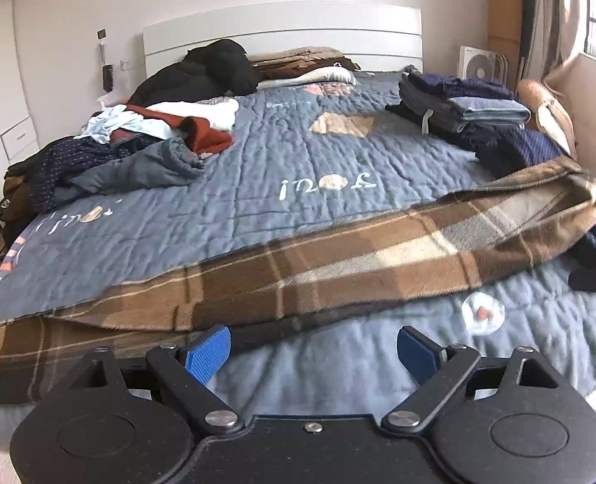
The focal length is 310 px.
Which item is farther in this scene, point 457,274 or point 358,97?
point 358,97

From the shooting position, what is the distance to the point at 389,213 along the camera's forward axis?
0.536 meters

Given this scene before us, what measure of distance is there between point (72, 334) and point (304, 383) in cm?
33.8

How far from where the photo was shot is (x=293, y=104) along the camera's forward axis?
114.1 cm

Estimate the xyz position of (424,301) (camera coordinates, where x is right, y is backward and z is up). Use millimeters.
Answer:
(164, -377, -77)

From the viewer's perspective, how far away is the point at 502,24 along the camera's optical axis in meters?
1.324

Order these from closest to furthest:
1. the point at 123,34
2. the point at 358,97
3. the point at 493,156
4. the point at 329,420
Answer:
1. the point at 329,420
2. the point at 493,156
3. the point at 358,97
4. the point at 123,34

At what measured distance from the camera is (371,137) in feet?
2.777

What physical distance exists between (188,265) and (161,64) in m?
1.692

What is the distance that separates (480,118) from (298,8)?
1352 millimetres

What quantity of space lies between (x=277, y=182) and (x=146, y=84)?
4.366ft

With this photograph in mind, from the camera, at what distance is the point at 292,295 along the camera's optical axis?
377 mm

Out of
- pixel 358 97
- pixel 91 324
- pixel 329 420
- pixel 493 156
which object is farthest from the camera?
pixel 358 97

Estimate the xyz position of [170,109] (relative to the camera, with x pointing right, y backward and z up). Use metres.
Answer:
(-0.403, -0.861, 0.420)

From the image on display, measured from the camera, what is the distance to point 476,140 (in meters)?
0.736

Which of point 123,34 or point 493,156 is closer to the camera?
point 493,156

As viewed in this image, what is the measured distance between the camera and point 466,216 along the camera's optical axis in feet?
1.645

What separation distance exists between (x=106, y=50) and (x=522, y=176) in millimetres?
2290

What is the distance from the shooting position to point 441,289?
374 millimetres

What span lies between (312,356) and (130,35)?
214.3cm

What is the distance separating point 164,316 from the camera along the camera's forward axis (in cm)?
36.2

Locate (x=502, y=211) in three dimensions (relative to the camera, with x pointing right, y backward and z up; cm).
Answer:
(38.1, -49.2, 6.2)

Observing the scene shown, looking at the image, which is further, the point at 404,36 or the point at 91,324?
the point at 404,36
